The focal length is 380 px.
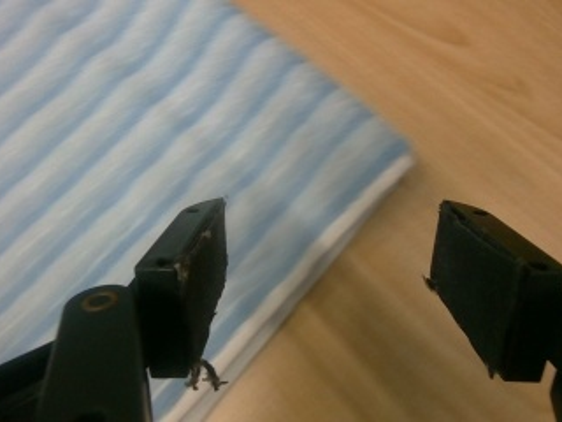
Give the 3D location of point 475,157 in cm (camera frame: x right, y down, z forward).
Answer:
(8.7, -2.4, 16.9)

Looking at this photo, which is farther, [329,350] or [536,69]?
[536,69]

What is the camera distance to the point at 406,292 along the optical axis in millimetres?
157

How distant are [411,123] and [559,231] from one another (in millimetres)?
79

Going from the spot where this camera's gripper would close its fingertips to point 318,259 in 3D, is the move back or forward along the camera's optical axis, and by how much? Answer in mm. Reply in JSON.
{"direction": "forward", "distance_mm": 48}

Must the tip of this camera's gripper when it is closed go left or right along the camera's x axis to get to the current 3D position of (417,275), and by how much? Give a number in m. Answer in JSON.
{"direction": "right", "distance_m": 0.045}

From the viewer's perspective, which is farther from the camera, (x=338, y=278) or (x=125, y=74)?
(x=125, y=74)

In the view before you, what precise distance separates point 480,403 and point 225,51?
0.615 ft

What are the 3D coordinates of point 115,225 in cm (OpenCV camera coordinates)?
(-7.1, 0.6, 16.5)

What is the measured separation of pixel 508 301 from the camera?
7.0cm

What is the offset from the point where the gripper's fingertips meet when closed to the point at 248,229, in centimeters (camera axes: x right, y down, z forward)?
(-2.6, 0.1, 5.1)

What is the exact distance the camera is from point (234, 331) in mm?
154

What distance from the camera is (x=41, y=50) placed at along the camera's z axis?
7.27 inches

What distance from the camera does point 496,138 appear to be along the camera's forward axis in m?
0.170

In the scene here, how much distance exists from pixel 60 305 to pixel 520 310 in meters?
0.163

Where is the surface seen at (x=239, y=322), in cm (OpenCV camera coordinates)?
(-1.7, 4.5, 15.5)

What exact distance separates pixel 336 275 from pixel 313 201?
0.108 feet

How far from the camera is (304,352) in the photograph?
153 mm

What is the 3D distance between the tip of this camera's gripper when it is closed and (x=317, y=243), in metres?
0.050

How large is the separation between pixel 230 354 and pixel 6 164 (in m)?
0.131

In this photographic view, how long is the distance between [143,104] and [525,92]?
0.587ft

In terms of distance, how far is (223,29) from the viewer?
18.5cm

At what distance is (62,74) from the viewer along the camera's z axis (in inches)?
7.15

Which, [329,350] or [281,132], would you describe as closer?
[329,350]

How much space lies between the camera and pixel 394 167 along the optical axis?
6.58 inches
